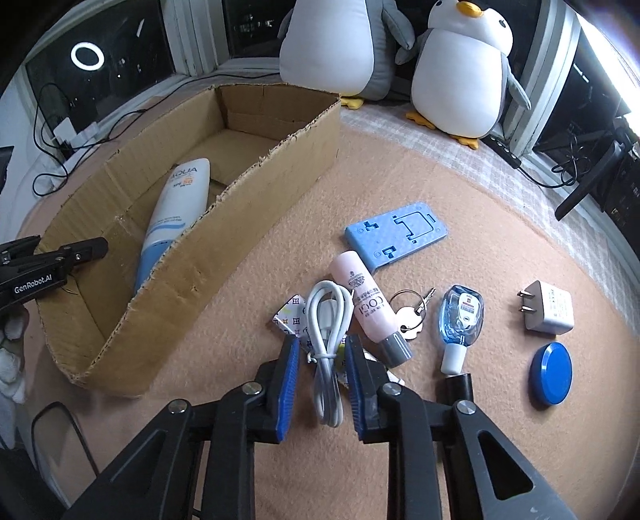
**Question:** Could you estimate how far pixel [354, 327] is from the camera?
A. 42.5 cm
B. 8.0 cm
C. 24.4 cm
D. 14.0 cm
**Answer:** D

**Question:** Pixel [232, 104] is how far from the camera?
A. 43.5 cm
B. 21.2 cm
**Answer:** B

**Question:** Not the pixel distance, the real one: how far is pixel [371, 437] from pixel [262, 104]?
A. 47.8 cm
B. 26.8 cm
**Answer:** B

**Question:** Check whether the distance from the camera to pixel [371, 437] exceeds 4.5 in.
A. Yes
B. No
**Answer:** B

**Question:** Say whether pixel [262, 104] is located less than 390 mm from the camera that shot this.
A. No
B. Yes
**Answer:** B

